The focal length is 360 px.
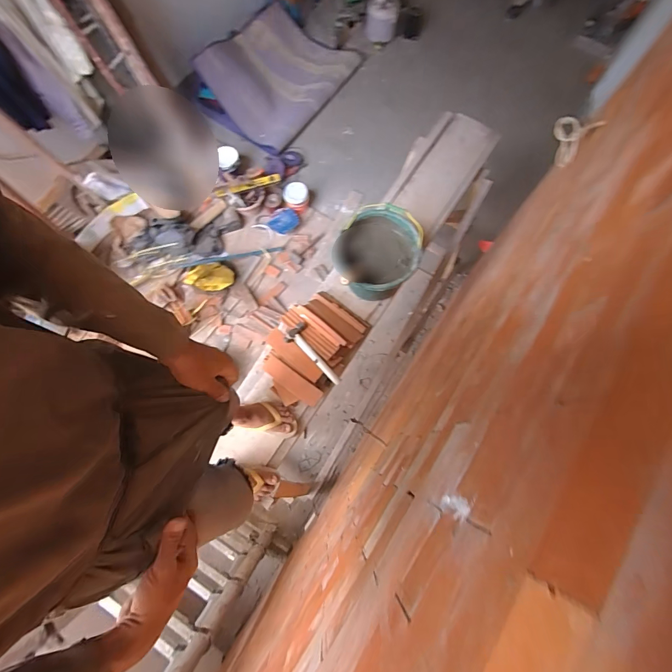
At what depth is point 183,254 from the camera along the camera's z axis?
253.3cm

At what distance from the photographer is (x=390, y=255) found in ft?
4.360

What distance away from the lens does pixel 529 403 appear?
361 mm

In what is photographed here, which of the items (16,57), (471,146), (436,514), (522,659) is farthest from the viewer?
(16,57)

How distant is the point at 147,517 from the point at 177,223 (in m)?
2.381

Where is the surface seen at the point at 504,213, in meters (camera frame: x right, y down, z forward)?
(1.053, -0.766, 2.272)

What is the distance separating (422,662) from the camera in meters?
0.266

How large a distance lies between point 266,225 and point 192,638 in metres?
2.316

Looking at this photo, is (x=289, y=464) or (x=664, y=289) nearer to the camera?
(x=664, y=289)

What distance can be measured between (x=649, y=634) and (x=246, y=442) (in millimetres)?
1235

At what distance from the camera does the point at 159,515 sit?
18.11 inches

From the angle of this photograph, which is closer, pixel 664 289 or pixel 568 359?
pixel 664 289

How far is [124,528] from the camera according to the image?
41.0 centimetres

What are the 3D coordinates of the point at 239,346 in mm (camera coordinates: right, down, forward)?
(-634, 67, 2397)

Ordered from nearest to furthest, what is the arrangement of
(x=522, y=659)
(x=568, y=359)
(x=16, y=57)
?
(x=522, y=659) < (x=568, y=359) < (x=16, y=57)

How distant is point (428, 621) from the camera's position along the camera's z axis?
295 millimetres

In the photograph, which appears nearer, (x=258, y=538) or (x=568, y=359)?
(x=568, y=359)

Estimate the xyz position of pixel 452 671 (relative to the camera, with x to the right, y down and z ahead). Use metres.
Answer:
(0.074, 0.213, 0.231)

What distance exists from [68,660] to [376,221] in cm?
127.1

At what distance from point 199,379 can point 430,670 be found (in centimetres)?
41.4

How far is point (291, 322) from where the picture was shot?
1.311 m

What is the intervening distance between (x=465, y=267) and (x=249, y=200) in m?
1.577

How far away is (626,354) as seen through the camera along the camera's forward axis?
262mm
